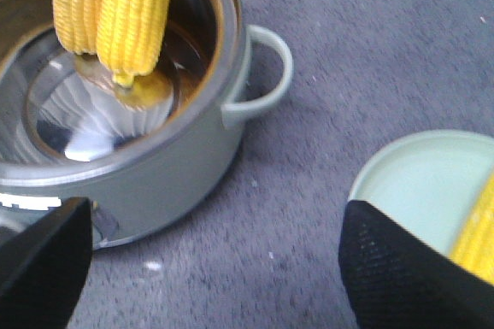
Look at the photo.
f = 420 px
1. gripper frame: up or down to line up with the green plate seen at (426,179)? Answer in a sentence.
Go down.
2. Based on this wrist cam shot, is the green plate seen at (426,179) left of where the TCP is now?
no
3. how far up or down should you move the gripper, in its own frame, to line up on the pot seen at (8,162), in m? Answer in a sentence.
You'd move 0.034 m down.
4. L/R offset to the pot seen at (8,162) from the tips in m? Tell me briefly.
Something like 0.117 m to the left.
